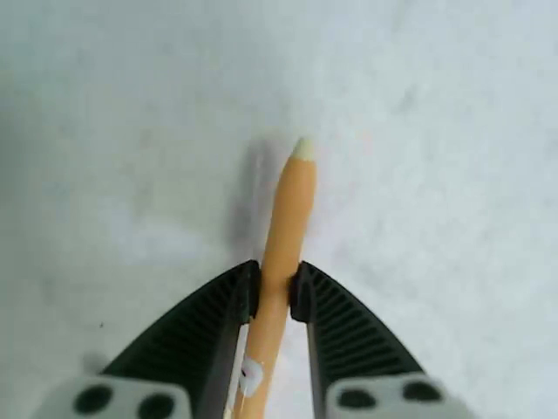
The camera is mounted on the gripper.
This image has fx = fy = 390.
The camera sees the point at (301, 209) at a depth of 11.7 centimeters.
Of the point at (173, 58) and the point at (516, 230), the one with the larger depth is the point at (516, 230).
Along the camera's viewing axis, the point at (241, 17) is 11.2 centimeters out.
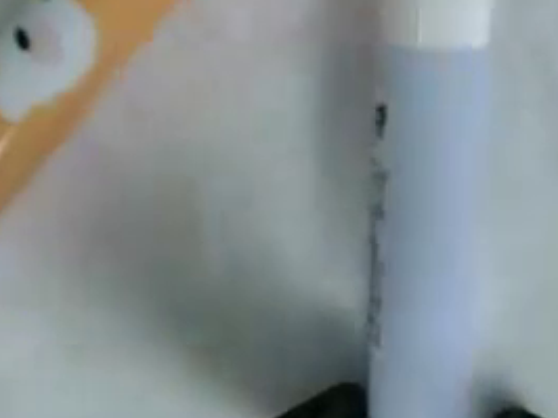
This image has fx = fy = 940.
The camera sees the point at (456, 76) at a depth of 11.4 centimeters.
Along the camera's viewing axis, the yellow pen seen at (32, 68) is 12.0 centimeters out.
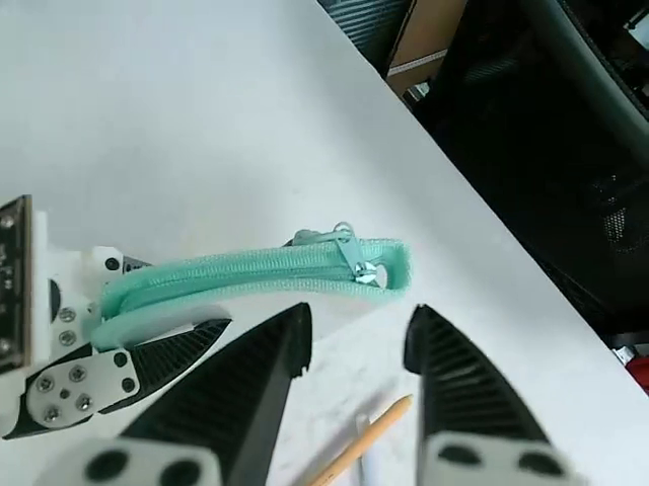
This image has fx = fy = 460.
The camera sees the mint-green fabric zip pouch seen at (264, 268) at a depth of 17.9 centimeters.
Along the camera's viewing axis, the point at (394, 389) is 38.7 centimeters out.
